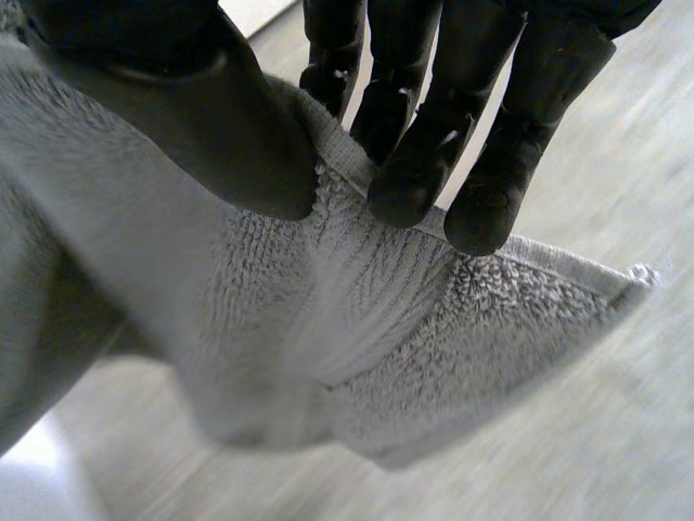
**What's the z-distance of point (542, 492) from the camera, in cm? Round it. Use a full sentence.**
From where the picture was taken, point (542, 492) is about 45cm away.

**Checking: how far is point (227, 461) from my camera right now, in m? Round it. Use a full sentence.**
The range from the camera to point (227, 461) is 0.53m.

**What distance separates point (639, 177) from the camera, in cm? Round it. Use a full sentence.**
Measured from the camera, point (639, 177) is 56cm away.

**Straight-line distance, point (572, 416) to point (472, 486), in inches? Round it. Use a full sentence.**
The Euclidean distance from point (572, 416) to point (472, 486) measures 5in.

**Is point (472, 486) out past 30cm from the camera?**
Yes

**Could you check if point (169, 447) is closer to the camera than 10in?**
No

